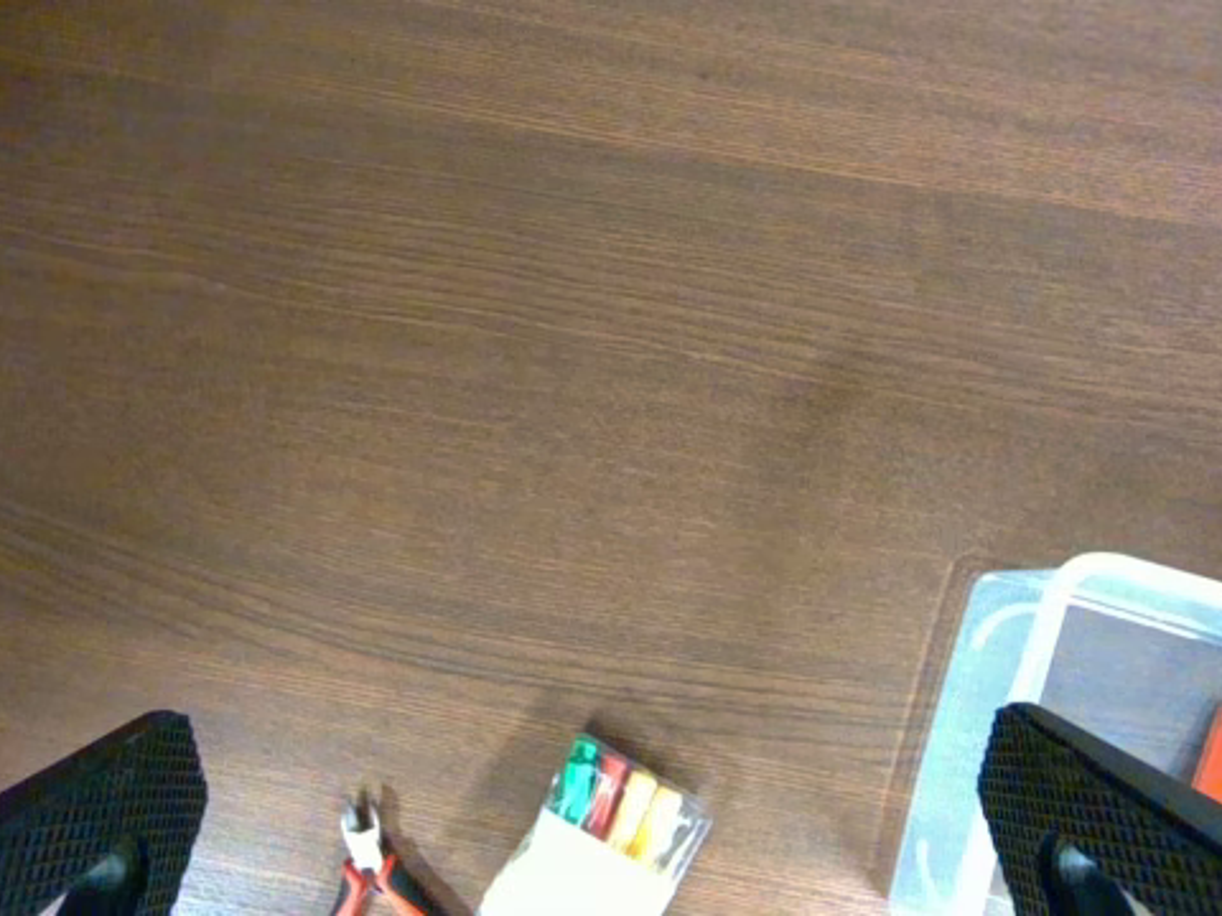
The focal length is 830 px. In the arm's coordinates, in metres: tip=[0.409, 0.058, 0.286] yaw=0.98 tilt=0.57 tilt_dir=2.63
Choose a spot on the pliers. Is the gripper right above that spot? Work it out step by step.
Pliers: at (372, 868)
Spot straight below the gripper: (627, 604)
Offset right in the image ≈ -0.115 m
Offset up in the image ≈ -0.119 m
Image right, in the arm's axes = (cos(yaw), sin(yaw)) = (cos(0.98), sin(0.98)) = (0.557, 0.830)
Image up, in the arm's axes = (-sin(yaw), cos(yaw)) = (-0.830, 0.557)
Move = offset right × image right + offset up × image up = -0.115 × (0.557, 0.830) + (-0.119) × (-0.830, 0.557) = (0.035, -0.162) m
Target = tip + move = (0.409, 0.058) + (0.035, -0.162) = (0.444, -0.104) m
Length of the move = √(0.035² + (-0.162)²) = 0.166 m
Lined up (within 0.02 m)? 0.166 ≥ 0.02, so no
